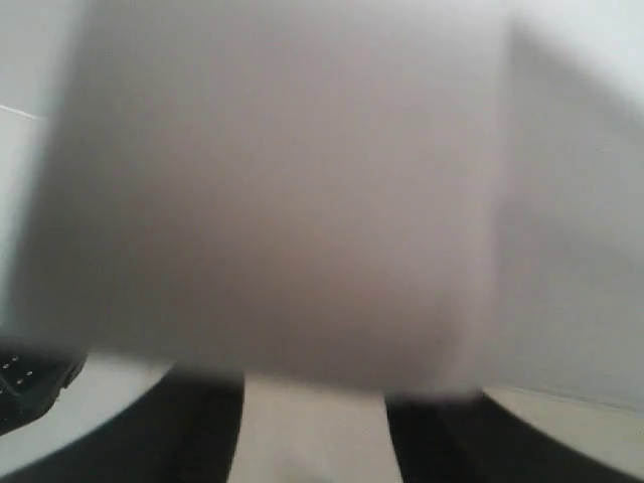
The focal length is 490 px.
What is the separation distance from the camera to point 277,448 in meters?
0.442

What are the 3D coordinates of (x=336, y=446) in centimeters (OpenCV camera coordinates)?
(1.2, 16.9, 37.5)

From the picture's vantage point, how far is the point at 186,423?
2.88 inches

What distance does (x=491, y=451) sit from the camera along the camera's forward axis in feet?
0.218

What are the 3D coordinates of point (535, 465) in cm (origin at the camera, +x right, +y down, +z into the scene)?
(2.7, 3.1, 6.3)

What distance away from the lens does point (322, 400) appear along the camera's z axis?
1.334 feet

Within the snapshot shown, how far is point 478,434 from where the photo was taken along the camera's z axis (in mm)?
72

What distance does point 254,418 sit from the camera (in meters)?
0.494

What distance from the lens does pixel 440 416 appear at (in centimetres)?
7.9

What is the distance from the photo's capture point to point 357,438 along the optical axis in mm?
357

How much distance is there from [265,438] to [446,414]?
42.9cm

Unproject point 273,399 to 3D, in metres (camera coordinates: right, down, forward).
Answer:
(-0.045, 0.170, 0.474)

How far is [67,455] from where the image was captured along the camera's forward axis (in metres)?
0.065
